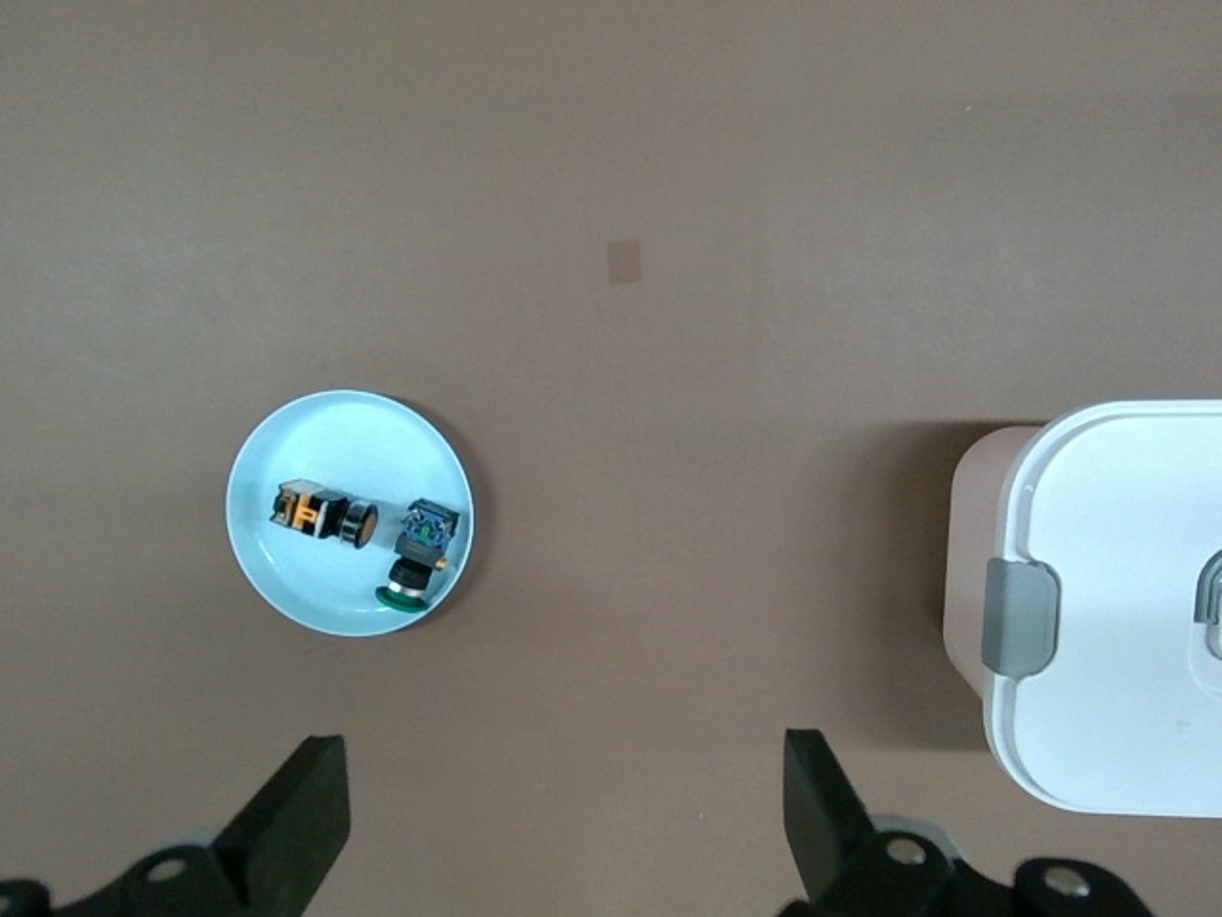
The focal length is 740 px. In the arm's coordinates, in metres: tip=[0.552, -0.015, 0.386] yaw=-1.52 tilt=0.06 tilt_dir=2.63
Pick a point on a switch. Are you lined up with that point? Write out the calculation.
Switch: pixel (319, 512)
Where the gripper would land: (619, 477)
Error right in the image ≈ -0.214 m
Error up in the image ≈ -0.017 m
Image right, in the arm's axes = (cos(yaw), sin(yaw)) = (cos(-1.52), sin(-1.52)) = (0.051, -0.999)
Image up, in the arm's axes = (-sin(yaw), cos(yaw)) = (0.999, 0.051)
Move = error right × image right + error up × image up = -0.214 × (0.051, -0.999) + (-0.017) × (0.999, 0.051) = (-0.028, 0.213) m
Target = tip + move = (0.552, -0.015) + (-0.028, 0.213) = (0.524, 0.198) m
Distance to move = √((-0.028)² + 0.213²) = 0.215 m
Lined up (within 0.02 m)? 0.215 ≥ 0.02, so no
